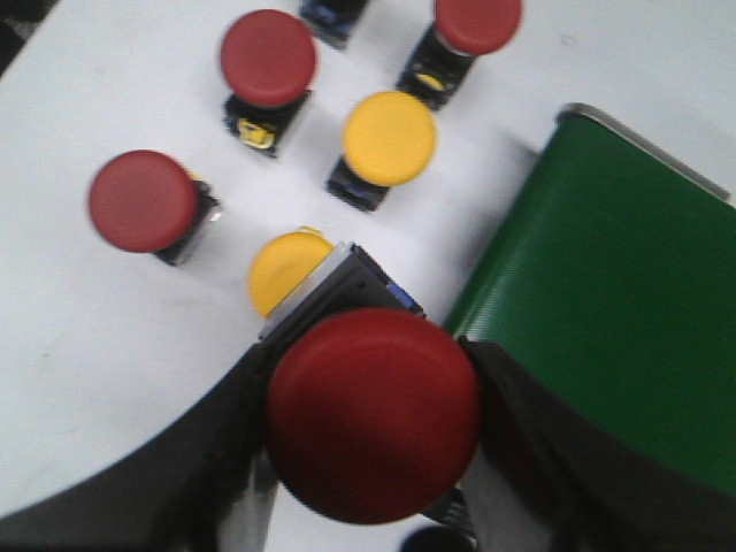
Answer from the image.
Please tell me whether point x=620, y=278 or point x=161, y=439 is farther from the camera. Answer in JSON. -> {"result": "point x=620, y=278"}
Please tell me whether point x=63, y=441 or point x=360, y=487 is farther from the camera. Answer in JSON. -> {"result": "point x=63, y=441"}
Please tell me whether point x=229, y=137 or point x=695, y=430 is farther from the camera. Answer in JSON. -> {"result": "point x=229, y=137"}
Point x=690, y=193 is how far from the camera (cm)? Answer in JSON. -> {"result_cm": 24.2}
